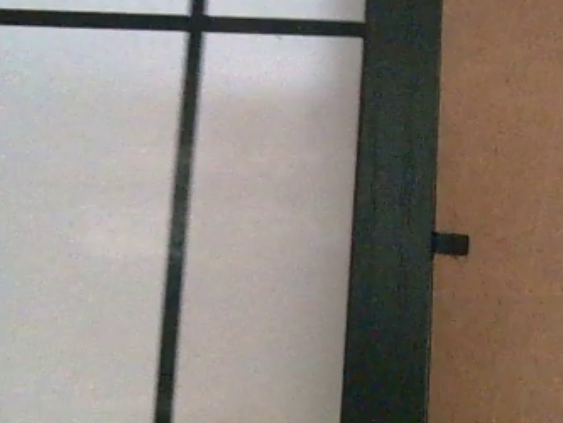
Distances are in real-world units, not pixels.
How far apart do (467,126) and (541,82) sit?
0.02 meters

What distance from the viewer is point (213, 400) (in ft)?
0.44

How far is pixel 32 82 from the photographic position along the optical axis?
0.15m

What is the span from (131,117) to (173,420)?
65mm

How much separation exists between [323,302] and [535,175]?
5.2 centimetres

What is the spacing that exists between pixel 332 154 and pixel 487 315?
47 mm

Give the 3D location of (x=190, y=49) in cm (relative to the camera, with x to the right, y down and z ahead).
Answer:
(-2.0, -3.5, 15.1)

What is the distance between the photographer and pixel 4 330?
0.14 m

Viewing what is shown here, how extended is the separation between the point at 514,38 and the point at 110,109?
90 mm

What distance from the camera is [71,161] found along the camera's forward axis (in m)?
0.15

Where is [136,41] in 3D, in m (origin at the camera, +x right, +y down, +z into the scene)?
(-0.032, -0.037, 0.153)

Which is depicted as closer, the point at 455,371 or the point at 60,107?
the point at 455,371

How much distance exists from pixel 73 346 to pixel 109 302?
1.1 centimetres

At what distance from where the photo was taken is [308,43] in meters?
0.15

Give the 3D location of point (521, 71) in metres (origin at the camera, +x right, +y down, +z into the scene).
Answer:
(0.053, -0.030, 0.143)

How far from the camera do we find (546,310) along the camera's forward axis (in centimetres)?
13.2

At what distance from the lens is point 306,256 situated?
13.9cm

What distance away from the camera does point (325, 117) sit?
0.14m

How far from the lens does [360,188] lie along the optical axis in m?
0.13
